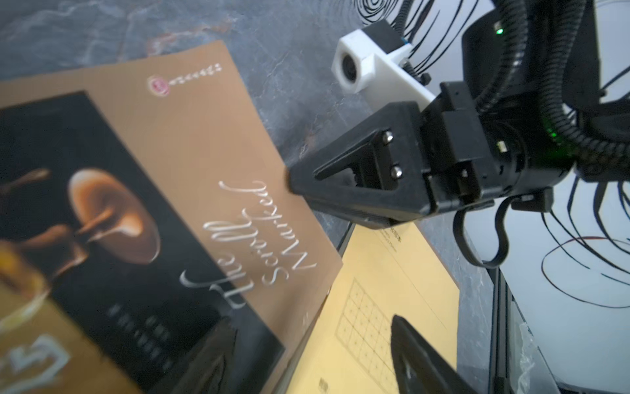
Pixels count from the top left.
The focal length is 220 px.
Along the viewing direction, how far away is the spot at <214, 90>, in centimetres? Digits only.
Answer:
12.7
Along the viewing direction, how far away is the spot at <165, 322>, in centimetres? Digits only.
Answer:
8.6
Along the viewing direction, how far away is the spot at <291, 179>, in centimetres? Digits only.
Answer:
13.5
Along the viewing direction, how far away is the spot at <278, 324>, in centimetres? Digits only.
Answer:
11.5
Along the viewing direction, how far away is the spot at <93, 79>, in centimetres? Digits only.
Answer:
9.1
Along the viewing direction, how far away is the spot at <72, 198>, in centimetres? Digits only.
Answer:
7.8
